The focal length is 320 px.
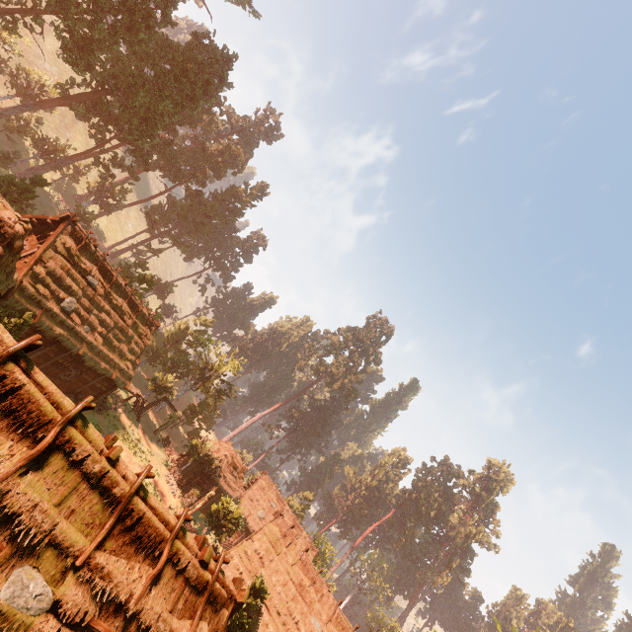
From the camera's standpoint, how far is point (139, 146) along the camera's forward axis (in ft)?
143

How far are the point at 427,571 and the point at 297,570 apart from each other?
66718 millimetres

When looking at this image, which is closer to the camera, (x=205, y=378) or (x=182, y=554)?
(x=182, y=554)

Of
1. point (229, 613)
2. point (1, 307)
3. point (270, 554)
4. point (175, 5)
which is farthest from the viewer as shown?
point (175, 5)

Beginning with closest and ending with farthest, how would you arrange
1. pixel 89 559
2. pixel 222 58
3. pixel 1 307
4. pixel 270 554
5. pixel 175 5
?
1. pixel 89 559
2. pixel 1 307
3. pixel 270 554
4. pixel 175 5
5. pixel 222 58

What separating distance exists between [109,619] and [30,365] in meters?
5.54

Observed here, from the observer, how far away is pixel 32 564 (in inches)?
229

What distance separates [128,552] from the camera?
7246 mm

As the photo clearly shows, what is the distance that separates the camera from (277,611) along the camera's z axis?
20.8m

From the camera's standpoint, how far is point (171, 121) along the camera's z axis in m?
44.7

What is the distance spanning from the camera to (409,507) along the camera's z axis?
71.9m

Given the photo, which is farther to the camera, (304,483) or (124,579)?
(304,483)

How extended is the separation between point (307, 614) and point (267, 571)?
3749mm

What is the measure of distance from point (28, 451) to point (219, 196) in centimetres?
6232

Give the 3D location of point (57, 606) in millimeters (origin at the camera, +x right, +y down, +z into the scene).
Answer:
(-4862, 5475, 5949)

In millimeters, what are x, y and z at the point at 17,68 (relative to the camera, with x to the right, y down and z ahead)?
(-37428, -30994, 39594)

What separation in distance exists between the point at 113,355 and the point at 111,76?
1240 inches

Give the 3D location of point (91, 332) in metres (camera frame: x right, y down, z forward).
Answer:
(-15.82, 1.15, 22.25)

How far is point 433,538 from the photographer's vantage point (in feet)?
244

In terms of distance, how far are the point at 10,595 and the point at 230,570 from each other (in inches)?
789

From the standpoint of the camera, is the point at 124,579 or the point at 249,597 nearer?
the point at 124,579

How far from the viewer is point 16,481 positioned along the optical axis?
5.80 metres

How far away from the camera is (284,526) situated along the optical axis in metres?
25.6
